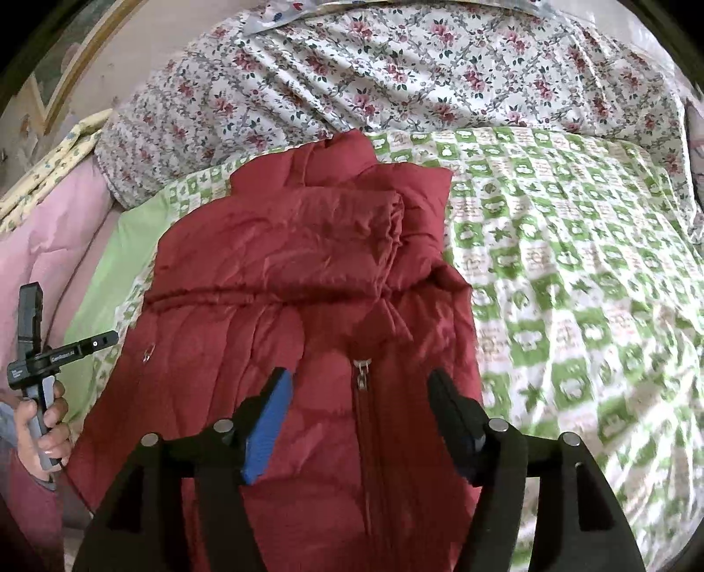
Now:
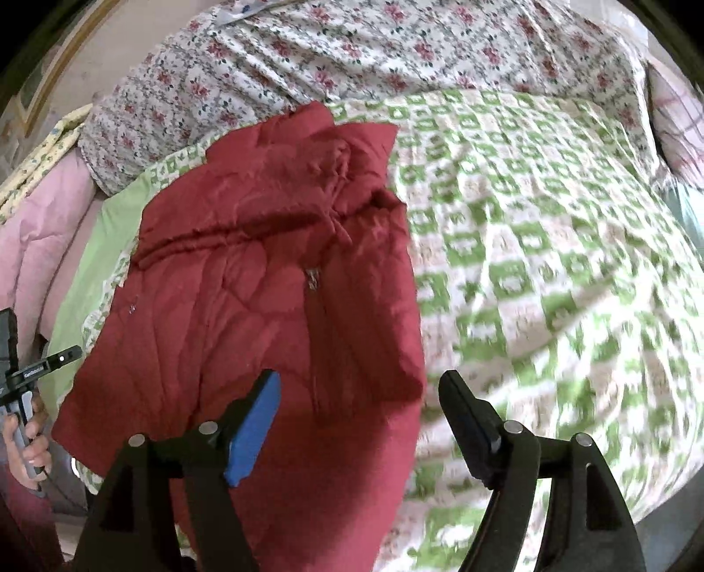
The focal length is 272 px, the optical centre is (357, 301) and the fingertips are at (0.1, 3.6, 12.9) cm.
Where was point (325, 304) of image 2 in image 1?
[378, 412]
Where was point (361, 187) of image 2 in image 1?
[417, 256]
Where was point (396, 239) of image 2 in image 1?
[465, 343]
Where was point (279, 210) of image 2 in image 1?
[320, 281]
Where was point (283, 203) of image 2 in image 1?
[325, 271]
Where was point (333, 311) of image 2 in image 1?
[389, 425]
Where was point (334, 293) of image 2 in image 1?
[388, 399]
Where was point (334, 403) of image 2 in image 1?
[390, 540]
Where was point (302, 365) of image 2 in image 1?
[352, 484]
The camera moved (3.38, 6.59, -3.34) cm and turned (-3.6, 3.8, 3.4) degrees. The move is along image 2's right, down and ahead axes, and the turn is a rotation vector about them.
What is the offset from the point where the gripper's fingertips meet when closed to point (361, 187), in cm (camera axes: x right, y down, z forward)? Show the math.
In image 1: (417, 256)
Lens distortion: too large to triangulate
Estimated depth ≈ 28.5 cm
Right of the camera ≈ 0.5 cm
Down from the camera ≈ -12.7 cm
From the fingertips = (right, down, depth) − fingertips = (0.5, -12.7, 28.5) − (0.1, 3.6, 12.9) = (0.4, -16.3, 15.6) cm
Is that point where the fingertips would close? no
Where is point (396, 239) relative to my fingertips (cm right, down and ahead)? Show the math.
In image 1: (465, 343)
Lens distortion: small
Corrected for the turn = (465, 343) rotated by (3.6, -3.8, -3.4) degrees = (446, 319)
Shift in y = 319 − 239 = 80 px
Pixels from centre = 319 − 301 = 18 px
Depth = (focal length × move down − pixels from centre × move ahead) / shift = (272 × 6.59 − 18 × (-3.34)) / 80 = (1792.48 − (-60.12)) / 80 = 1852.6 / 80 = 23.2 cm
Right of the camera ≈ 3.5 cm
Down from the camera ≈ -5.4 cm
From the fingertips = (right, down, depth) − fingertips = (3.5, -5.4, 23.2) − (0.1, 3.6, 12.9) = (3.4, -9.0, 10.3) cm
Is that point where the fingertips would close? no
